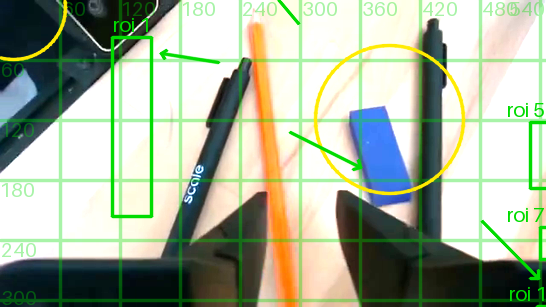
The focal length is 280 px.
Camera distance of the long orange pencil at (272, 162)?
It's roughly 136 mm from the lens.
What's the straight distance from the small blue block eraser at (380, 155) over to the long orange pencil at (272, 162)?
Around 53 mm.
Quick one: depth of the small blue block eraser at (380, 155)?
Approximately 135 mm.
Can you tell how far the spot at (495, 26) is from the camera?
It's roughly 167 mm from the lens.
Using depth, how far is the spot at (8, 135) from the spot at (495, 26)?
Somewhere around 281 mm.
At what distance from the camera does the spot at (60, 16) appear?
121 mm or so.
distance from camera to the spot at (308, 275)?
It's roughly 125 mm from the lens.
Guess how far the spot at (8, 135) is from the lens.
140 mm.
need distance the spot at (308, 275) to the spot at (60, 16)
It's about 160 mm.
